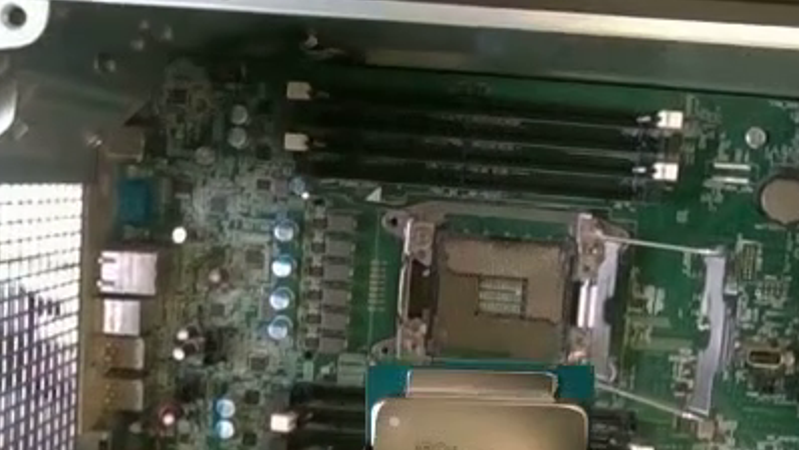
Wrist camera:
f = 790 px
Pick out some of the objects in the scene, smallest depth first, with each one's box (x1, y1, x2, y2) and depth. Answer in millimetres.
black RAM slot: [287, 102, 681, 153], 325 mm
black RAM slot: [295, 157, 656, 201], 329 mm
black RAM slot: [287, 68, 679, 133], 332 mm
black RAM slot: [295, 123, 667, 177], 332 mm
black RAM slot: [289, 382, 365, 412], 337 mm
black RAM slot: [588, 410, 636, 446], 338 mm
metal CPU socket: [428, 235, 570, 362], 338 mm
black RAM slot: [299, 404, 365, 430], 339 mm

